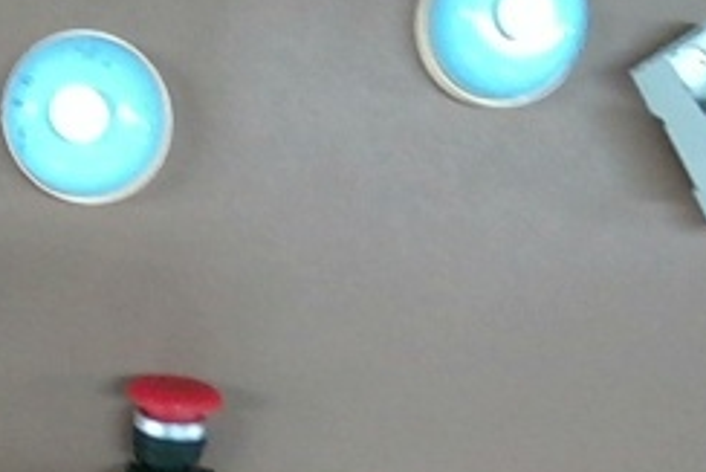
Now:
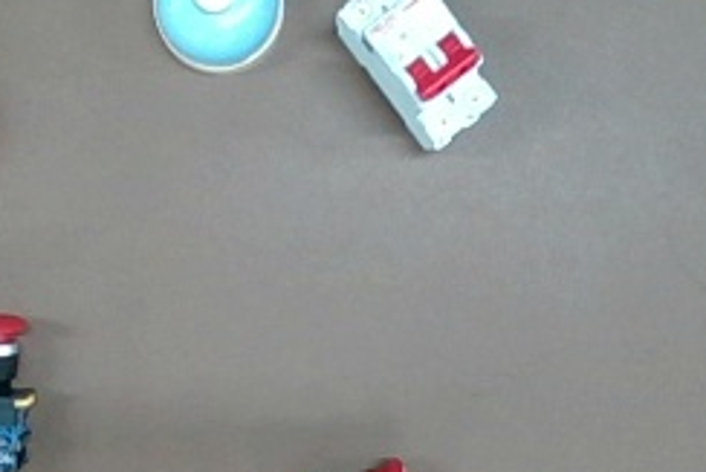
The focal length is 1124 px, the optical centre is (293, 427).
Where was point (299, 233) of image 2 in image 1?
[553, 309]
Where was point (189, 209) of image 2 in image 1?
[426, 269]
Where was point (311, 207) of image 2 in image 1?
[571, 279]
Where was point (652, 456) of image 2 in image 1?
out of view
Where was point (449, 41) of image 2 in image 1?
out of view
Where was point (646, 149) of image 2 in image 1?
out of view
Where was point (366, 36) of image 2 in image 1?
out of view
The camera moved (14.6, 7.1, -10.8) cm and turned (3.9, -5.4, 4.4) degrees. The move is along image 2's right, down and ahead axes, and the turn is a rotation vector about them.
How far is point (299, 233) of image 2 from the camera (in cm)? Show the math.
In image 1: (553, 309)
Lens distortion: small
Without the rotation = (553, 309) rotated by (-3.9, 5.4, -4.4) degrees = (658, 360)
Parallax in x = 658 - 299 = 359 px
Pixels from centre = 658 - 293 = 365 px
Depth = (focal length × move right - pixels from centre × move ahead) / parallax = (1124 × 14.6 - 365 × (-10.8)) / 359 = (16410.4 - (-3942)) / 359 = 20352.4 / 359 = 56.7 cm
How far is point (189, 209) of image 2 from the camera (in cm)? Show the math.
In image 1: (426, 269)
Lens distortion: small
Without the rotation = (426, 269) rotated by (-3.9, 5.4, -4.4) degrees = (524, 331)
Parallax in x = 524 - 189 = 335 px
Pixels from centre = 524 - 293 = 231 px
Depth = (focal length × move right - pixels from centre × move ahead) / parallax = (1124 × 14.6 - 231 × (-10.8)) / 335 = (16410.4 - (-2494.8)) / 335 = 18905.2 / 335 = 56.4 cm
